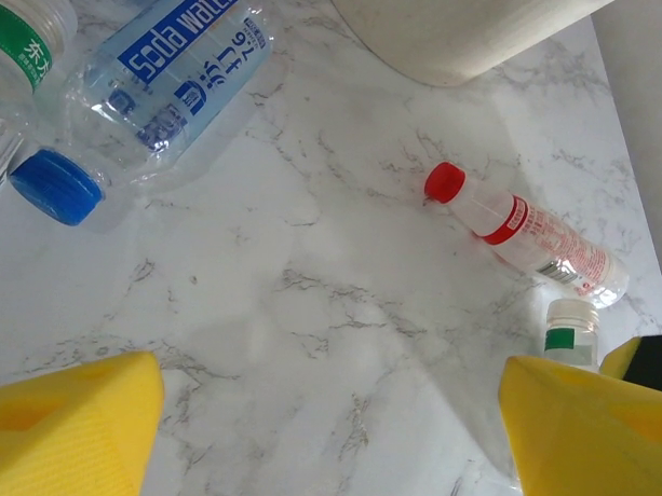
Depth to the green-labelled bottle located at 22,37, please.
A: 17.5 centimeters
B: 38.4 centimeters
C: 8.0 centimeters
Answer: A: 17.5 centimeters
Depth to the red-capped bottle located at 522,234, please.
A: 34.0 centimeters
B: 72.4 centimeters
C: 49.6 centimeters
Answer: A: 34.0 centimeters
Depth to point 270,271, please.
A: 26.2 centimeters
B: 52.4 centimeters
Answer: A: 26.2 centimeters
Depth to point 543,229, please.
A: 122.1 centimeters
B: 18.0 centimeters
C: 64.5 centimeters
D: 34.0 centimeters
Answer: D: 34.0 centimeters
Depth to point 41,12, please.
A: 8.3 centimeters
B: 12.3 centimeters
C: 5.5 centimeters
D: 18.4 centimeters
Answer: D: 18.4 centimeters
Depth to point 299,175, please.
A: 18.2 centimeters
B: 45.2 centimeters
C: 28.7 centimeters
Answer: C: 28.7 centimeters
